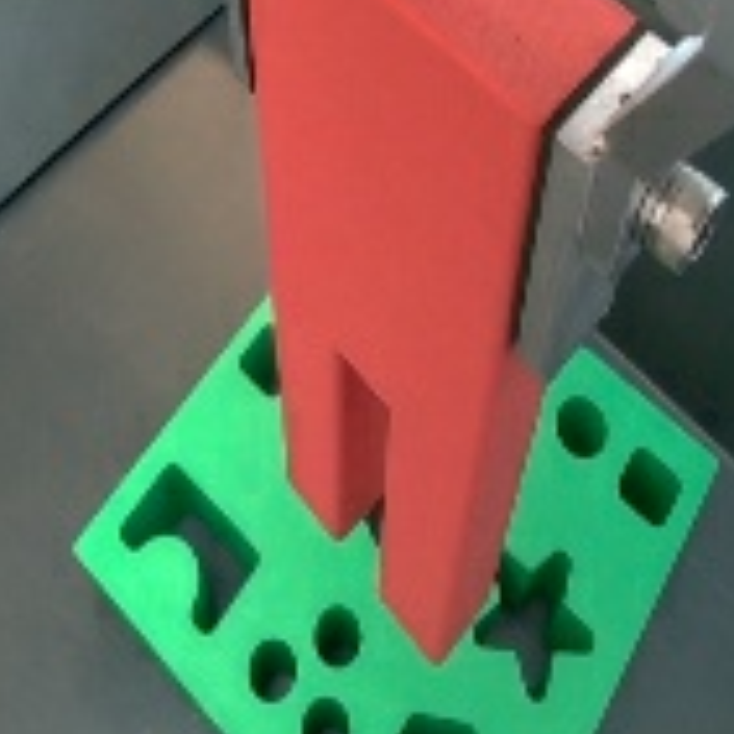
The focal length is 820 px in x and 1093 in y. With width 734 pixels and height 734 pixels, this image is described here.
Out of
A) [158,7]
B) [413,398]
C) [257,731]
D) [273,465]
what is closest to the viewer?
[413,398]

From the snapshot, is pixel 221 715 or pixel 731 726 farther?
pixel 731 726

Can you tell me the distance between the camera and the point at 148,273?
51.0 centimetres

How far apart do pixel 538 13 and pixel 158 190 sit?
17.98 inches

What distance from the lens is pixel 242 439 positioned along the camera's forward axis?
415 millimetres

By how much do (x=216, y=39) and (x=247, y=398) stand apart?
0.840ft

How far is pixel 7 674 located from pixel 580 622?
28.8 cm

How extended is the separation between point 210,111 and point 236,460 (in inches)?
9.06

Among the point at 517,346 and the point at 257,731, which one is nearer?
the point at 517,346

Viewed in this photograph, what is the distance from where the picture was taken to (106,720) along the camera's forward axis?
411 millimetres

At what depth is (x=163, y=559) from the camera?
0.39 meters

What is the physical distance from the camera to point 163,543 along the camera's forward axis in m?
0.39

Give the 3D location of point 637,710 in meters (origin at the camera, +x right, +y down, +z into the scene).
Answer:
(0.138, 0.131, 0.416)

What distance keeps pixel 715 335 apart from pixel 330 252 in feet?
1.15

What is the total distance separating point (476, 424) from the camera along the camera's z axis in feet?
0.49

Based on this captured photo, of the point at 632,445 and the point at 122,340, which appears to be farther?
the point at 122,340

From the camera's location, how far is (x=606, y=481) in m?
0.41

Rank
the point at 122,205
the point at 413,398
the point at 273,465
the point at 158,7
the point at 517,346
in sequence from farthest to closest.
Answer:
the point at 158,7 > the point at 122,205 > the point at 273,465 > the point at 413,398 > the point at 517,346

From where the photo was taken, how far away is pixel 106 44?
553 millimetres

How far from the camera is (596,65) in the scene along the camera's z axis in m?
0.11

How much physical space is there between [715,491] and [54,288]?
405mm

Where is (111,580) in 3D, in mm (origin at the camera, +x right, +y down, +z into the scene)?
(-120, 76, 387)

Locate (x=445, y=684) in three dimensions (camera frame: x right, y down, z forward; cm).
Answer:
(3.5, 10.7, 37.0)
